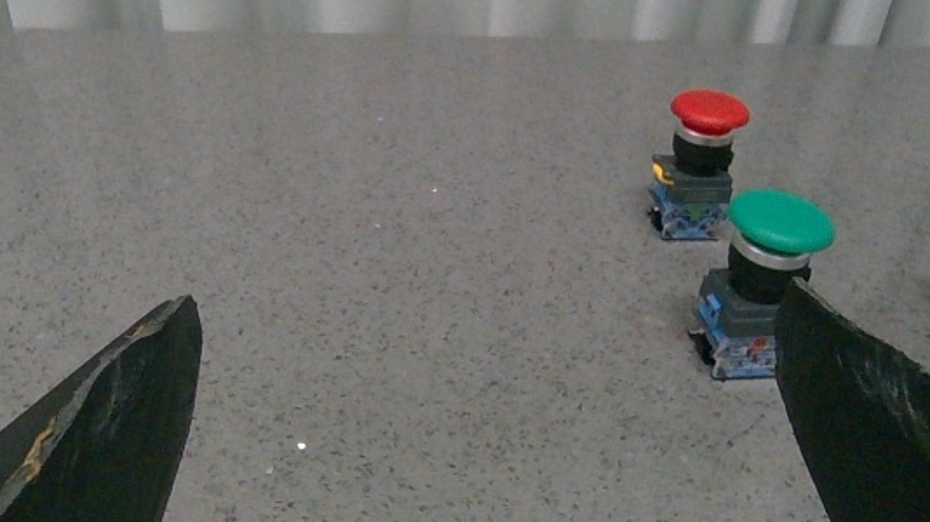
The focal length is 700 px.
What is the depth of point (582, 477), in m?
0.251
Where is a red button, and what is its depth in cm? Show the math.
Position in the image: (713, 113)
Edges: (673, 113), (748, 113)
Size in the image = 748 - 673 = 75 px
True size ≈ 3.6 cm
Depth = focal length × true size / size in the image = 700 × 3.6 / 75 = 33.6 cm
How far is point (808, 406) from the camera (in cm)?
9.0
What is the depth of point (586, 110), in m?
0.529
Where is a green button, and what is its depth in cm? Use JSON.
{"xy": [786, 225], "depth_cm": 26.3}
